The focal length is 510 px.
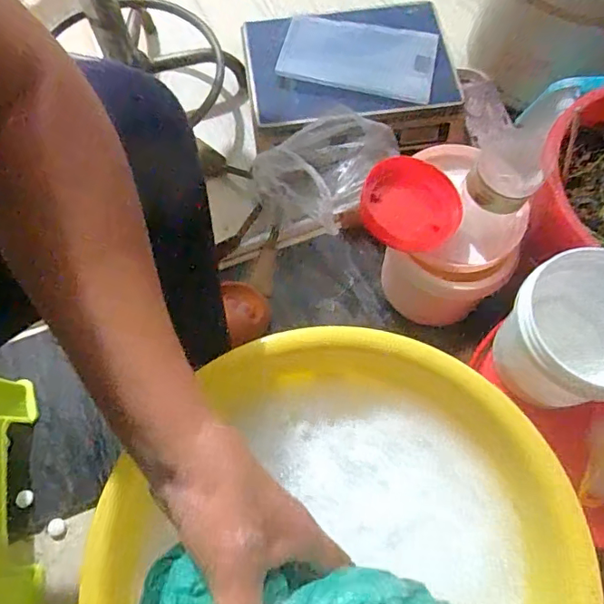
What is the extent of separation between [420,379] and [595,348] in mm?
214

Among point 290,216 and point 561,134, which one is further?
point 290,216

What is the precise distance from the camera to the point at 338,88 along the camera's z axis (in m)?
0.77

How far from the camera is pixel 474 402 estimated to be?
1.318ft

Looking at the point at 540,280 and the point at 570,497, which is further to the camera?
the point at 540,280

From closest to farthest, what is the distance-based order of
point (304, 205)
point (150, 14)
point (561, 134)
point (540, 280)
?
point (540, 280) < point (561, 134) < point (304, 205) < point (150, 14)

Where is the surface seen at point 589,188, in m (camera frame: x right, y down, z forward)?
(0.343, -0.136, 0.612)

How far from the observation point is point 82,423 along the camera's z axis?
70.0 centimetres

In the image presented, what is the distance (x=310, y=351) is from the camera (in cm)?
41.0

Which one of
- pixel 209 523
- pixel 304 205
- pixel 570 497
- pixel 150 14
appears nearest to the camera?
pixel 209 523

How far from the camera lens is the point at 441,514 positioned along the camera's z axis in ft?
1.38

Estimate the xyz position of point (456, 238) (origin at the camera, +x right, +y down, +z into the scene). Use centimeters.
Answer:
(18.8, -7.7, 62.1)

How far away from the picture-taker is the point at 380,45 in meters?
0.82

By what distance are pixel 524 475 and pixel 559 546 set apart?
0.178 ft

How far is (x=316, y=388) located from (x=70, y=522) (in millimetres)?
444

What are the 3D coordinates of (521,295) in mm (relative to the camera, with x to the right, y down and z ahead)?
(198, -6, 462)

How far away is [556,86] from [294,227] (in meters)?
0.43

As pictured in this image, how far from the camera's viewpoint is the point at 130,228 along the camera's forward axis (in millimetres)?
257

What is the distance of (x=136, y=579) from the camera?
0.35 meters

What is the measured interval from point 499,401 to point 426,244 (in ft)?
0.86

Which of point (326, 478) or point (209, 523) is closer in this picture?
point (209, 523)

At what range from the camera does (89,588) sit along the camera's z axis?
1.161 feet

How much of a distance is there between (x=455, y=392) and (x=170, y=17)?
821 mm
